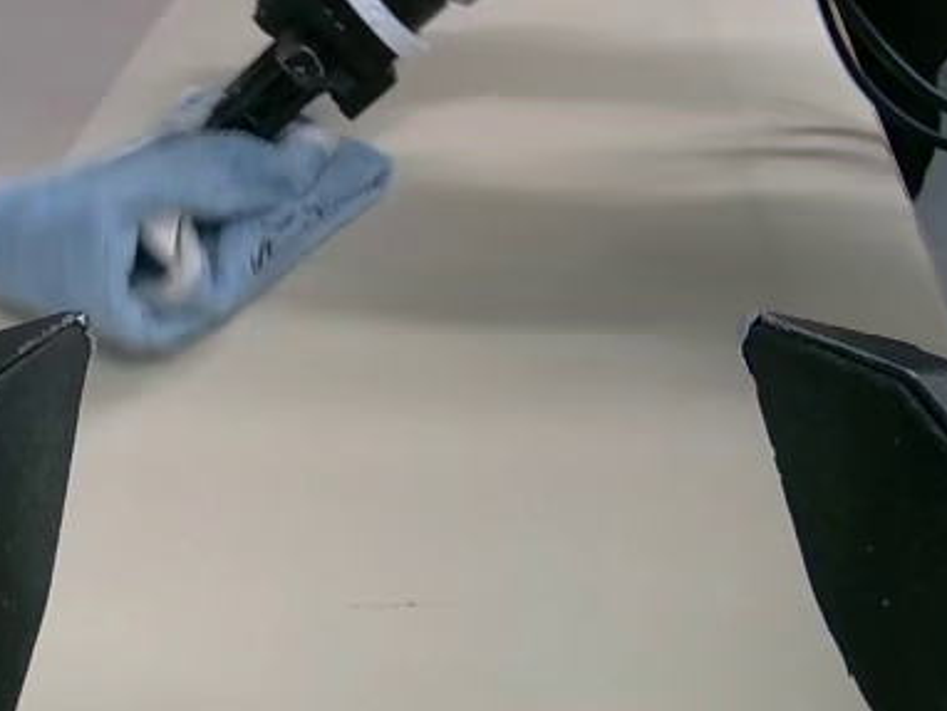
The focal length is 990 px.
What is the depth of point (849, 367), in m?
0.081
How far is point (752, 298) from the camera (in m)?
0.346
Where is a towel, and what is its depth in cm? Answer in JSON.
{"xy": [154, 239], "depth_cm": 36.4}
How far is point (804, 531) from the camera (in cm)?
9.3
